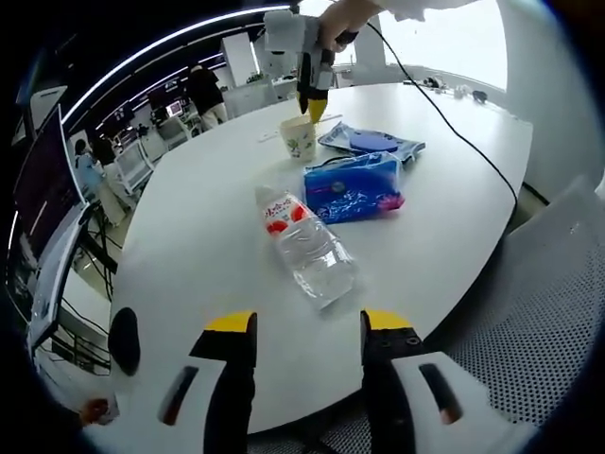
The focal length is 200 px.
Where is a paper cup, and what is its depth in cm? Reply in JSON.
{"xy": [297, 131], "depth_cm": 33.7}
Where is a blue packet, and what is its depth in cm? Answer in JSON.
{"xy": [355, 188], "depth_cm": 26.1}
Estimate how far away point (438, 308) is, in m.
0.15
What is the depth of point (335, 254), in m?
0.18
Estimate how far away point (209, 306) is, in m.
0.20
